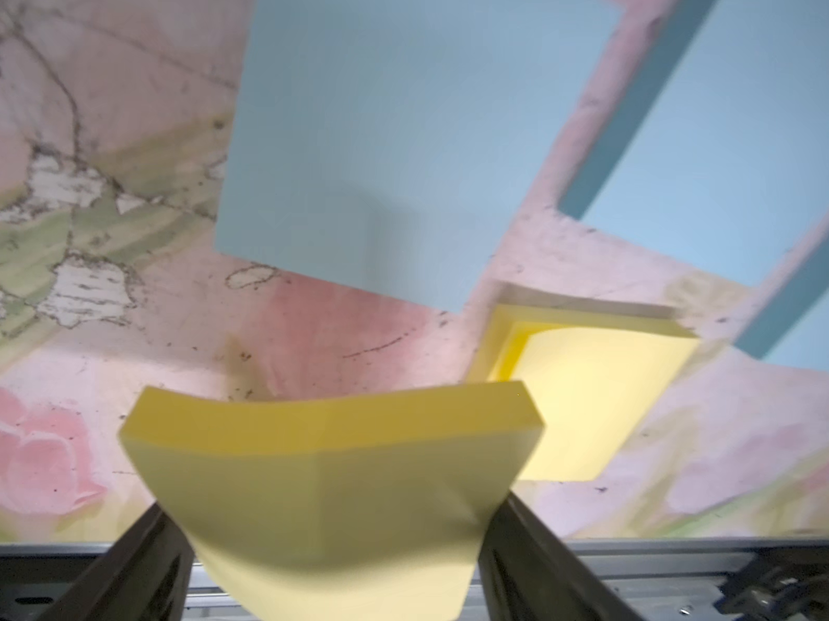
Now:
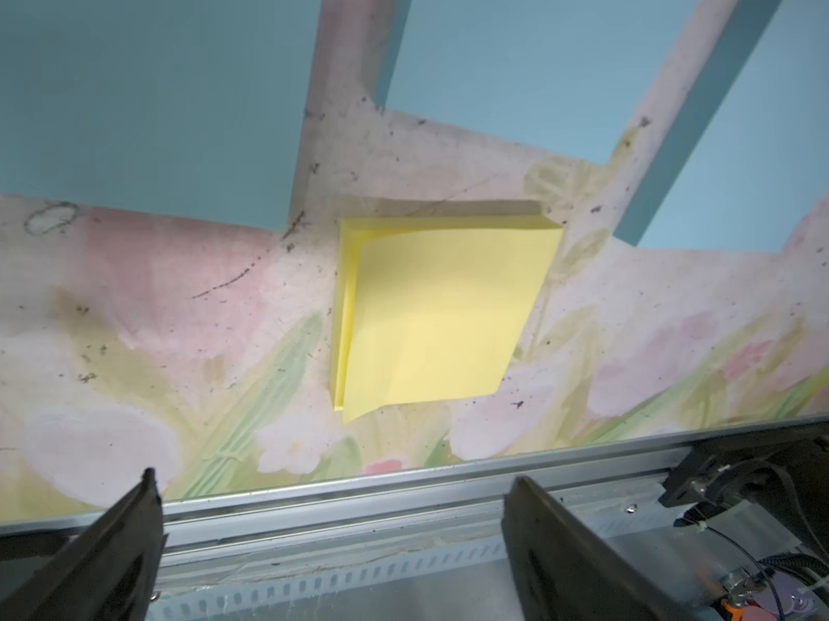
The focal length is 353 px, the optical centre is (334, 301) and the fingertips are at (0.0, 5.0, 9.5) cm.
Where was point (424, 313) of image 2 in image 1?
[555, 400]
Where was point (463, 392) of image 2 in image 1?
[565, 476]
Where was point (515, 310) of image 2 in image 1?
[634, 406]
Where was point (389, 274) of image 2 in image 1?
[540, 362]
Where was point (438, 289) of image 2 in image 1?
[573, 380]
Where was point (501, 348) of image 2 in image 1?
[611, 439]
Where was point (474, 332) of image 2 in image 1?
[592, 421]
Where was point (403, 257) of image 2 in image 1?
[555, 349]
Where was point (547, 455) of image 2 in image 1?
[614, 543]
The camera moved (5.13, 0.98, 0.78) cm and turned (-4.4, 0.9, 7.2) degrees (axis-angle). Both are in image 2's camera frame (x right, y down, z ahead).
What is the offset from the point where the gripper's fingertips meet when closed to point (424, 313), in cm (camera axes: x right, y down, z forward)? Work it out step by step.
Same point in image 1: (555, 400)
Lens distortion: small
With the camera's turn undone = (555, 400) rotated by (4.4, -0.9, -7.2) degrees = (553, 343)
Shift in x = 553 − 424 = 129 px
Pixels from centre = 553 − 334 = 219 px
Depth = (focal length × move right − pixels from centre × move ahead) ÷ shift = (353 × 5.13 − 219 × 0.78) ÷ 129 = (1810.89 − 170.82) ÷ 129 = 1640.07 ÷ 129 = 12.7 cm
Right of the camera = (x − centre x) × depth ÷ focal length = (424 − 334) × 12.7 ÷ 353 = 3.2 cm
Down from the camera = (y − centre y) × depth ÷ focal length = (313 − 301) × 12.7 ÷ 353 = 0.4 cm
From the fingertips = (right, down, depth) − fingertips = (3.2, 0.4, 12.7) − (0.0, 5.0, 9.5) = (3.2, -4.6, 3.2) cm
Would the fingertips close on that exact spot? no
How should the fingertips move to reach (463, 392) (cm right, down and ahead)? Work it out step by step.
Same point in image 1: (565, 476)
Lens distortion: small
With the camera's turn undone = (565, 476) rotated by (4.4, -0.9, -7.2) degrees = (568, 414)
Shift in x = 568 − 463 = 105 px
Pixels from centre = 568 − 334 = 234 px
Depth = (focal length × move right − pixels from centre × move ahead) ÷ shift = (353 × 5.13 − 234 × 0.78) ÷ 105 = (1810.89 − 182.52) ÷ 105 = 1628.37 ÷ 105 = 15.5 cm
Right of the camera ≈ 5.7 cm
Down from the camera ≈ 3.8 cm
From the fingertips = (right, down, depth) − fingertips = (5.7, 3.8, 15.5) − (0.0, 5.0, 9.5) = (5.7, -1.2, 6.0) cm
Would the fingertips close on that exact spot? no
